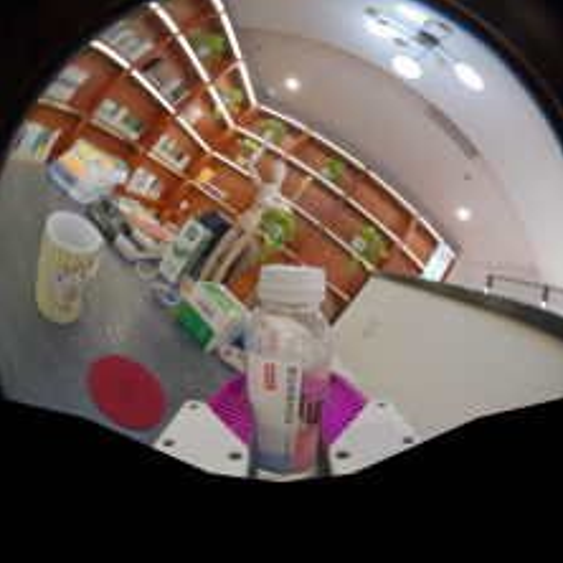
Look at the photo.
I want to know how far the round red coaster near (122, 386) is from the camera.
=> 0.16 meters
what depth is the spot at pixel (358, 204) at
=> 2.28 meters
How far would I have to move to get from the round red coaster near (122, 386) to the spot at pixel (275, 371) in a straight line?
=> 0.18 meters
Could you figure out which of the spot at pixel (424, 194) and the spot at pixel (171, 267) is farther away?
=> The spot at pixel (424, 194)
